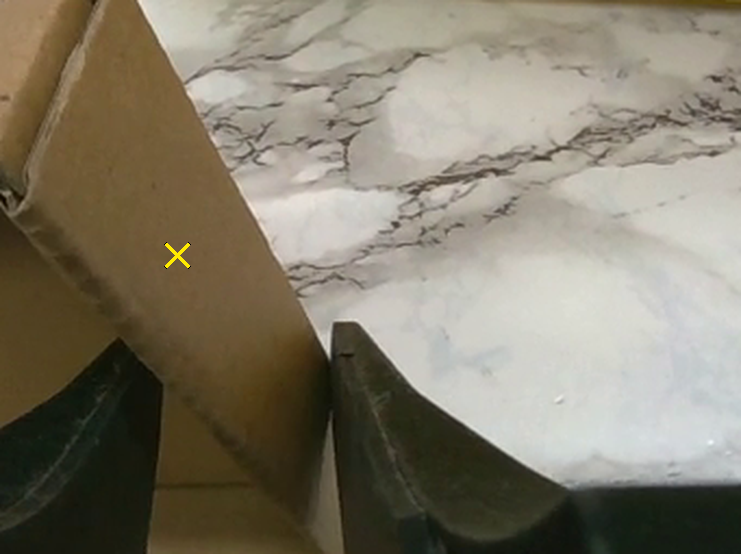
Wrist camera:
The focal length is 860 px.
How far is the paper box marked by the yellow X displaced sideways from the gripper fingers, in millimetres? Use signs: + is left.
8

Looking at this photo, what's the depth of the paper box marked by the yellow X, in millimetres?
115

